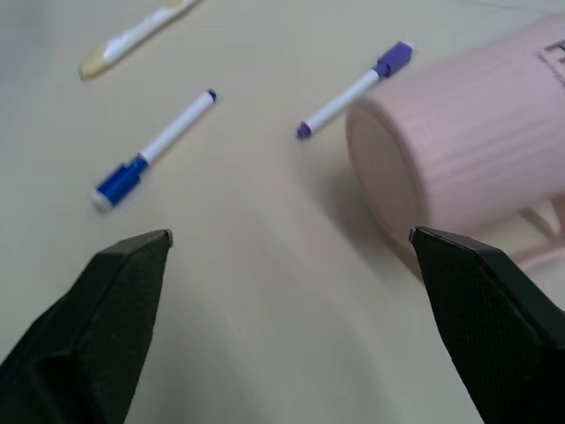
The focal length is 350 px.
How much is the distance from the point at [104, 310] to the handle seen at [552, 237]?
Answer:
It comes to 8.5 inches.
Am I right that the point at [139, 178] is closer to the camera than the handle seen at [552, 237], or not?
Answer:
no
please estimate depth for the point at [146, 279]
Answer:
Somewhere near 3.2 inches.
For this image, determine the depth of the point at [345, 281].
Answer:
Around 7.4 inches.
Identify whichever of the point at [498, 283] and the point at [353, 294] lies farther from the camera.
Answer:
The more distant is the point at [353, 294].
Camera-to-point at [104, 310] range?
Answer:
Looks like 2.4 inches.
